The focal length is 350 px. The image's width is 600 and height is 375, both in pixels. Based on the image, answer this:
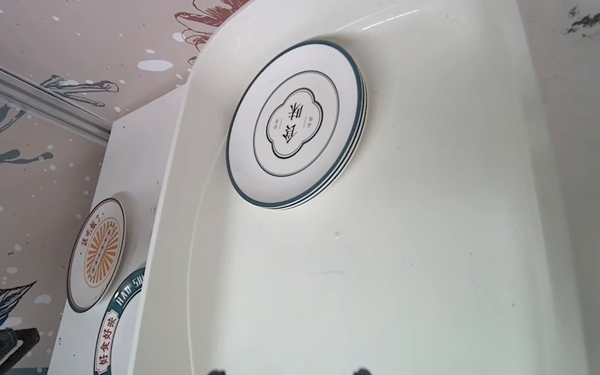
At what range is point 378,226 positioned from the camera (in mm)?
306

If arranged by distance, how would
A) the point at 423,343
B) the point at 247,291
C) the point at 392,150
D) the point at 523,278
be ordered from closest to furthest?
the point at 523,278 → the point at 423,343 → the point at 392,150 → the point at 247,291

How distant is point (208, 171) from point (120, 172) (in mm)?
336

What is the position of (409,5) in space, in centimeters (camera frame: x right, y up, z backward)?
(10.6, 16.6, -34.3)

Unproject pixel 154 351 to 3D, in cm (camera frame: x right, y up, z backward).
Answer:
(-13.7, -14.4, -32.2)

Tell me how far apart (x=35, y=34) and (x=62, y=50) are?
40 mm

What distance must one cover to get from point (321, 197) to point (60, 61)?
1.814 ft

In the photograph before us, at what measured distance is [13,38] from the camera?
555mm

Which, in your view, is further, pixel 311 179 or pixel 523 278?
pixel 311 179

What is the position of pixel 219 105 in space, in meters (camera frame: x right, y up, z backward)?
(-0.101, 0.096, -0.430)

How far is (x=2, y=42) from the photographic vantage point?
0.562 metres

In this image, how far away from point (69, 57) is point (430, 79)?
59.1cm

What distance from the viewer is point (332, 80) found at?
36.3 centimetres

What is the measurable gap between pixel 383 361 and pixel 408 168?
148 mm

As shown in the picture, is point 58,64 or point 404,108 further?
point 58,64

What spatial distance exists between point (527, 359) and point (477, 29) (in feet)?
0.792

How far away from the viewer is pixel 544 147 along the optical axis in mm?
173

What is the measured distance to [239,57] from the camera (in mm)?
423

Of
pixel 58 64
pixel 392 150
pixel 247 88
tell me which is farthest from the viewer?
pixel 58 64

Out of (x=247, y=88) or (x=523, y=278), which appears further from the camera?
(x=247, y=88)

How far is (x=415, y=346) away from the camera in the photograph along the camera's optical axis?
26.1 centimetres

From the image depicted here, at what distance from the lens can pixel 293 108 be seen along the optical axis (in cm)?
38.9

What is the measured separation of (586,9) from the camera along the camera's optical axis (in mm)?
267
